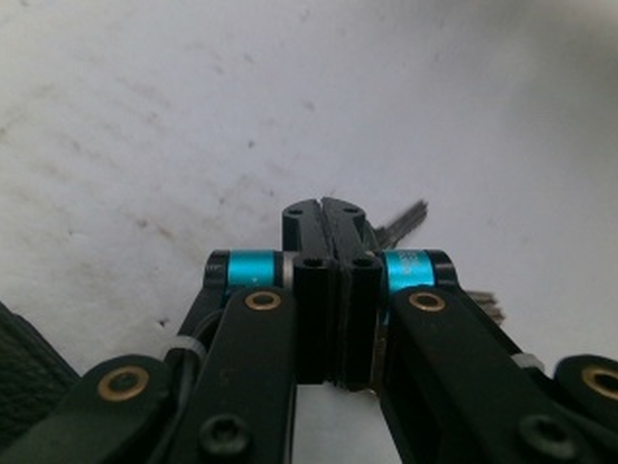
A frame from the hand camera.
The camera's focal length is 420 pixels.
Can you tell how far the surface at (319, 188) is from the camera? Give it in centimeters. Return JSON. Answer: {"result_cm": 14.5}
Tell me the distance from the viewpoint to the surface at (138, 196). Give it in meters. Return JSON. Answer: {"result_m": 0.126}
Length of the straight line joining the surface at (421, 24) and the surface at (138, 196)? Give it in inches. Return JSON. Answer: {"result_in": 6.6}
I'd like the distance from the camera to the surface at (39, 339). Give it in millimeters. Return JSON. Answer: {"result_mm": 89}
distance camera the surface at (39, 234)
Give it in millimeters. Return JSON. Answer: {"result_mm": 112}
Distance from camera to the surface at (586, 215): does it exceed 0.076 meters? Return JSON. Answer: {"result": true}
